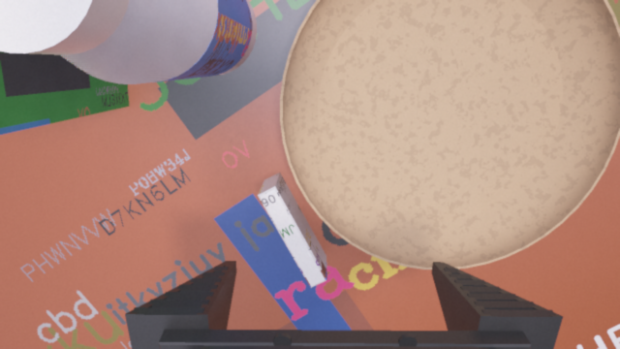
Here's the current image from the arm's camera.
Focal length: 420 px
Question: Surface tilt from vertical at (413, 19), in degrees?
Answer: ~90°

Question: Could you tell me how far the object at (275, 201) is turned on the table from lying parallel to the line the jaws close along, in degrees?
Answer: ~62°

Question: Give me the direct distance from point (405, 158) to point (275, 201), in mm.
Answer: ~67 mm

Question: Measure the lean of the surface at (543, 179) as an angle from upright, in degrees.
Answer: ~58°

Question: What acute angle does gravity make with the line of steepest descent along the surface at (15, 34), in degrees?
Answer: ~90°

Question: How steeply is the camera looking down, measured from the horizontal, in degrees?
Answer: ~75°

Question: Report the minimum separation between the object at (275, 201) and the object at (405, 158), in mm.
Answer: ~9 mm

